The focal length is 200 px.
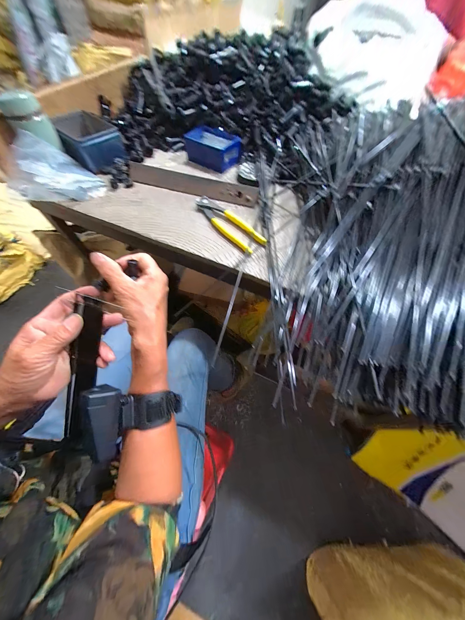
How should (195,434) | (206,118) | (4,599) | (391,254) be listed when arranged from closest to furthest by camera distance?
(4,599) < (391,254) < (195,434) < (206,118)

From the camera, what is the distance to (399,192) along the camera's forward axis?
0.954ft

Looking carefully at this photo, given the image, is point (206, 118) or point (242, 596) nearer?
point (206, 118)

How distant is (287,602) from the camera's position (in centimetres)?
70.7

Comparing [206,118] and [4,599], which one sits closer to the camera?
[4,599]

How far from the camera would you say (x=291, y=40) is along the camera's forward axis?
1.881 feet

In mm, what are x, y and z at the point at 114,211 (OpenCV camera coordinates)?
(-233, -194, 404)

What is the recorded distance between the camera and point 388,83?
574mm

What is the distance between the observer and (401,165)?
1.021 ft

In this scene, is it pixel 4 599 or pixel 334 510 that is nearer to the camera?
pixel 4 599

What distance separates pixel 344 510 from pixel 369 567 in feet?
0.849

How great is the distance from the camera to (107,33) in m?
1.312

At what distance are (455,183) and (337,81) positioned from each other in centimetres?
48.5

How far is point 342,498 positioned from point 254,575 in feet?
1.384

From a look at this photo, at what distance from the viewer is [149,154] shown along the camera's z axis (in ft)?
1.645

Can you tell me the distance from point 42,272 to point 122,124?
3.919 ft

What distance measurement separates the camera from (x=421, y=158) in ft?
0.992

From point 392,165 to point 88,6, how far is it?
219.8 centimetres

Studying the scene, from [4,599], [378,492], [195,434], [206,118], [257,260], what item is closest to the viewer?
[4,599]

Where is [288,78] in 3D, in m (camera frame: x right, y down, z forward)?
(0.140, -0.580, 0.514)

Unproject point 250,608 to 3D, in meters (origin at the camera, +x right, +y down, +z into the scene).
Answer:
(0.062, 1.009, 0.693)

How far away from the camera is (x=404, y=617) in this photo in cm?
41.3

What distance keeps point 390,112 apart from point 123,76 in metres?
0.640
